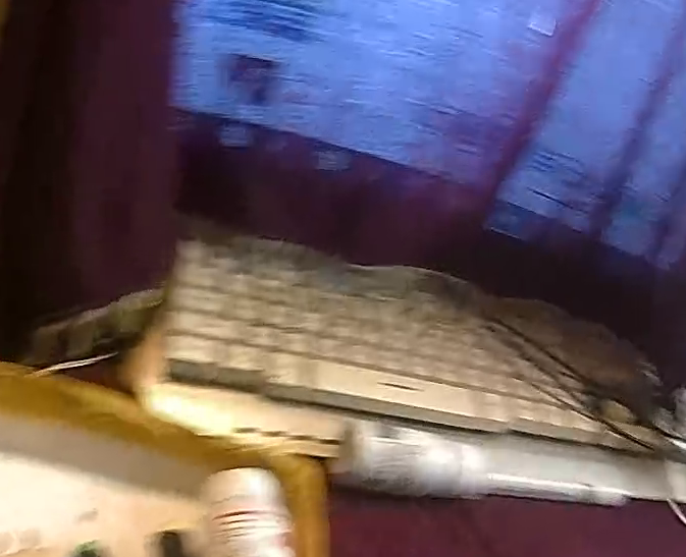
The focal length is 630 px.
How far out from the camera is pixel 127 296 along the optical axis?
1.007ft

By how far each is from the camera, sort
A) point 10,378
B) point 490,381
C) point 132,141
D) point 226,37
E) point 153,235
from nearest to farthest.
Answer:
point 10,378 < point 132,141 < point 153,235 < point 226,37 < point 490,381

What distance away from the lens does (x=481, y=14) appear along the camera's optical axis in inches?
12.91

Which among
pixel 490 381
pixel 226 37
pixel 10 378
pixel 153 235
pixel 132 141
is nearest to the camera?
pixel 10 378

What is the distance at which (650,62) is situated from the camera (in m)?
0.340

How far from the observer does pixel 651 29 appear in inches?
12.91

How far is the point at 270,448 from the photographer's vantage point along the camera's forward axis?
0.821ft

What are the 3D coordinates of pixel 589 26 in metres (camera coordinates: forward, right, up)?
(0.328, 0.145, 0.153)

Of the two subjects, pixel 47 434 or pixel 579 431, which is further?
pixel 579 431

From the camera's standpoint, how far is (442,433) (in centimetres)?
35.1

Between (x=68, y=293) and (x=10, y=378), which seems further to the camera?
(x=68, y=293)

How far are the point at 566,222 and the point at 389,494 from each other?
0.745 feet

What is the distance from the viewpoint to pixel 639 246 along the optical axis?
42.3 centimetres

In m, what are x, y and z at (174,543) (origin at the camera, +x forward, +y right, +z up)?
(0.209, -0.061, -0.097)

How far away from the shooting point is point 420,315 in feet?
1.307

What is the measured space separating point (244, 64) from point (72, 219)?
142 mm

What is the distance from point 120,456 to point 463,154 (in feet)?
0.879

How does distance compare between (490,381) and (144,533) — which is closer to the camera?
(144,533)

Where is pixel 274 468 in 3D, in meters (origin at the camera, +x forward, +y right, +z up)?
(0.248, -0.028, -0.078)

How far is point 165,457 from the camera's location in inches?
9.61

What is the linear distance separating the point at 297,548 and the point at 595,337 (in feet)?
1.076

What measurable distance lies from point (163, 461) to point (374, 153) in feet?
0.759

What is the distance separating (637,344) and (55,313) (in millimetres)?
415
